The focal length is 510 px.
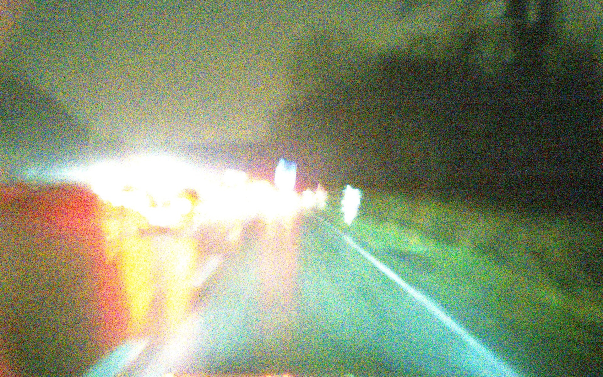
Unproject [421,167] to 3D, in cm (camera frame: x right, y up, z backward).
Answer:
(553, 84, -2434)

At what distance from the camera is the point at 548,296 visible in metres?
6.99

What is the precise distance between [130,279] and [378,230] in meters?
10.8

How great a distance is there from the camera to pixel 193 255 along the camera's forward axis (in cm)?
1125

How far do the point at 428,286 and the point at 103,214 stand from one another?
17.0 meters

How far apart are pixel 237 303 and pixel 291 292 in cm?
105

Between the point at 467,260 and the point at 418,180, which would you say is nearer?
the point at 467,260

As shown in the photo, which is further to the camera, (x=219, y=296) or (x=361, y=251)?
(x=361, y=251)

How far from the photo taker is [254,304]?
6.62m

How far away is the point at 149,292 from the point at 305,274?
281cm

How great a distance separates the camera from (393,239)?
1479 cm

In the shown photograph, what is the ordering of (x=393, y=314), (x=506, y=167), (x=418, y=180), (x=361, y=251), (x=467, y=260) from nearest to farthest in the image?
(x=393, y=314), (x=467, y=260), (x=361, y=251), (x=506, y=167), (x=418, y=180)

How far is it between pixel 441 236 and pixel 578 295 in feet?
34.6

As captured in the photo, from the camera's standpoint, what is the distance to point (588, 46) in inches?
185

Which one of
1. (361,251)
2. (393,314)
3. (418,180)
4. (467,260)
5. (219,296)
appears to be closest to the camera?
(393,314)

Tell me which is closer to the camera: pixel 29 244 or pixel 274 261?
pixel 274 261

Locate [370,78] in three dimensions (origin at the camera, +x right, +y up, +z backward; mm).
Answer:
(5024, 7993, -39898)

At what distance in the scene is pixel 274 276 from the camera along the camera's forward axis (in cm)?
864

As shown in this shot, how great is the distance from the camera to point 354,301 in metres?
6.92

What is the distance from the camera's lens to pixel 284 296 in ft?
23.6

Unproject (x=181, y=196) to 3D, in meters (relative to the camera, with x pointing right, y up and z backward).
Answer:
(-3.53, -0.29, -14.39)

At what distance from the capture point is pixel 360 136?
127ft

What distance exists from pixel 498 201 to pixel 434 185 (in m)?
6.80
